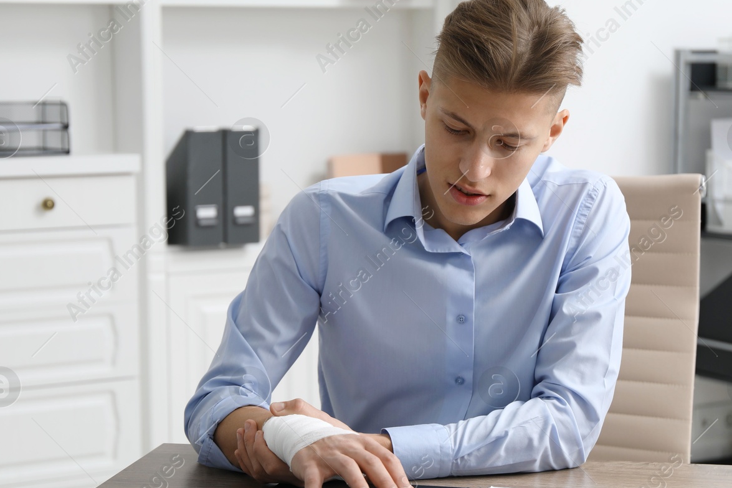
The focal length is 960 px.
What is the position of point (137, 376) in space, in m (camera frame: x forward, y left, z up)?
(2.71, 0.64, -0.37)

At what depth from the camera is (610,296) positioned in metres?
1.34

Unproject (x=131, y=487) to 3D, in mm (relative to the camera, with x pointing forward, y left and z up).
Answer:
(1076, 264, -274)

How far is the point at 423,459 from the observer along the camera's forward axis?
1112 millimetres

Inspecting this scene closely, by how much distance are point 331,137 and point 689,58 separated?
118 centimetres

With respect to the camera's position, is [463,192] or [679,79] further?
[679,79]

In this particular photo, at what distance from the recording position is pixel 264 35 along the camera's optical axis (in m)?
3.15

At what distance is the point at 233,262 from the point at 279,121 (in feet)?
1.81

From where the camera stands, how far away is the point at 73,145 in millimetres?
2960

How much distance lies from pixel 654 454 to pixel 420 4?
1932 millimetres

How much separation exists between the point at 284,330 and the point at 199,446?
258 millimetres

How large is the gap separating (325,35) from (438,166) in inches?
80.1

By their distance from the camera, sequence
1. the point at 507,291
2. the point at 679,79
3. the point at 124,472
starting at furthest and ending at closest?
the point at 679,79 → the point at 507,291 → the point at 124,472

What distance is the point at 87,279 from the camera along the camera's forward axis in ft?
8.60

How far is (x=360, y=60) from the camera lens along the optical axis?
330cm

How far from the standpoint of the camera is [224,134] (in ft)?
9.06

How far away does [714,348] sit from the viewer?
299cm

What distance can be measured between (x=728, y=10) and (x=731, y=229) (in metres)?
0.74

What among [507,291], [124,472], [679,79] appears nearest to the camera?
[124,472]

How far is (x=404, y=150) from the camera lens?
11.2ft

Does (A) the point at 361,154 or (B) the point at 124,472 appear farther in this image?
(A) the point at 361,154

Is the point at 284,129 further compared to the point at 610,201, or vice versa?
the point at 284,129

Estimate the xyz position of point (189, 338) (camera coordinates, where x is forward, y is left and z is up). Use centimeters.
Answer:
(285, 52, -28)
